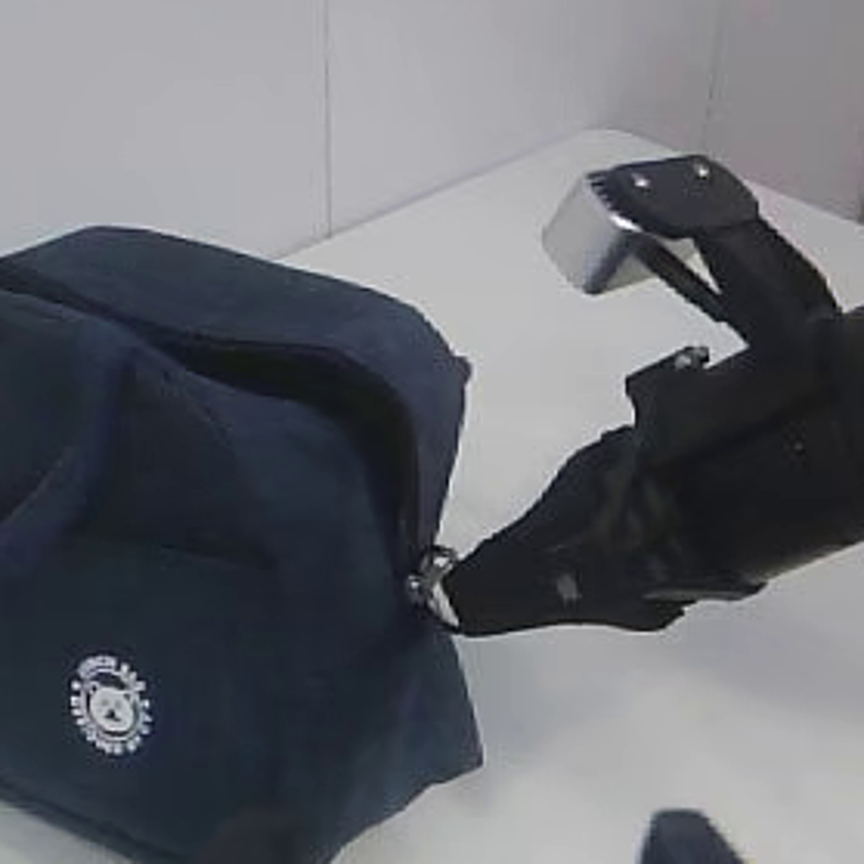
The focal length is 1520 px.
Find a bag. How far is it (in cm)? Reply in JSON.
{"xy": [134, 469], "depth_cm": 43.8}
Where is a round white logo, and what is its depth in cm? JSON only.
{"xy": [106, 692], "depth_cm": 47.4}
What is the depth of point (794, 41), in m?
1.248
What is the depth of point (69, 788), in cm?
50.9
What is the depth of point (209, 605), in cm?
44.1
